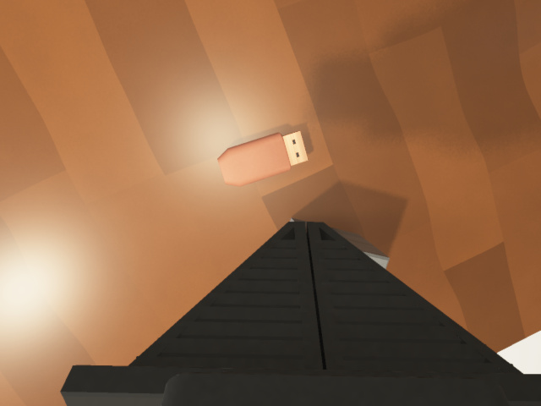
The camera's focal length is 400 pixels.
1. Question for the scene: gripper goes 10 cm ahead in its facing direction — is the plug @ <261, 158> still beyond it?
nope
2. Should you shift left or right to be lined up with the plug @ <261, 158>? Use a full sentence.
Aligning the TCP with the plug @ <261, 158> requires a shift to the left.
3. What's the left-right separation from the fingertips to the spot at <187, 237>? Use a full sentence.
To be in line with the spot at <187, 237>, the fingertips should slide 5.2 cm to the left.
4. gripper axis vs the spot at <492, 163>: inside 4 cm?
nope
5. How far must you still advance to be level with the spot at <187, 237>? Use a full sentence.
The approach-axis offset between the TCP and the spot at <187, 237> is 4.9 cm.
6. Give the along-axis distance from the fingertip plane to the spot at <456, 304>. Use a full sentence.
For the fingertips to be even with the spot at <456, 304>, the arm must advance 5.8 cm.
